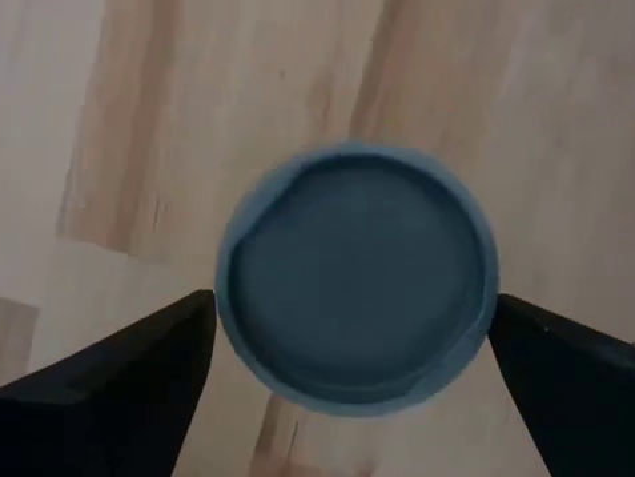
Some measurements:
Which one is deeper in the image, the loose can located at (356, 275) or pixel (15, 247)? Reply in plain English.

Of the pair pixel (15, 247) and the loose can located at (356, 275), the one farther out is pixel (15, 247).

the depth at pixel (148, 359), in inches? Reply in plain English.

Pixel (148, 359) lies at roughly 2.8in from the camera.

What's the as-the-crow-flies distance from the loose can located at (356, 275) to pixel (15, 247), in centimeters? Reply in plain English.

The Euclidean distance from the loose can located at (356, 275) to pixel (15, 247) measures 13.1cm.

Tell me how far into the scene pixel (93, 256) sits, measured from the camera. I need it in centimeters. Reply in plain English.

The camera sees pixel (93, 256) at a depth of 15.6cm.

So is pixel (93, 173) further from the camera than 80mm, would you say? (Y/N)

Y

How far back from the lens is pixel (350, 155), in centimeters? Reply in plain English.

Relative to the camera, pixel (350, 155) sits at a depth of 9.7cm.

